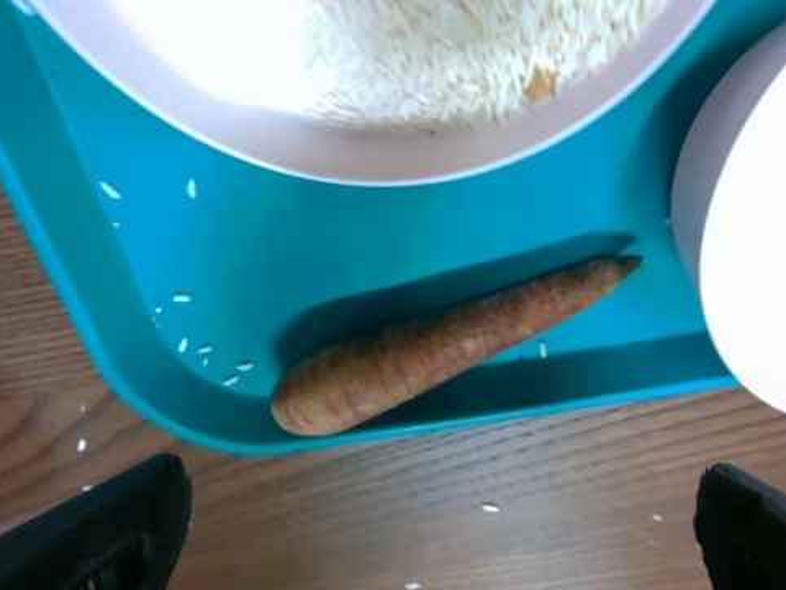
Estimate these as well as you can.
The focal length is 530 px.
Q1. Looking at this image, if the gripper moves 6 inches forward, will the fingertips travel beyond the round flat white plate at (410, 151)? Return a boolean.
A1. True

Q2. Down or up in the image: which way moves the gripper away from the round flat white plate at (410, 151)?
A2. Down

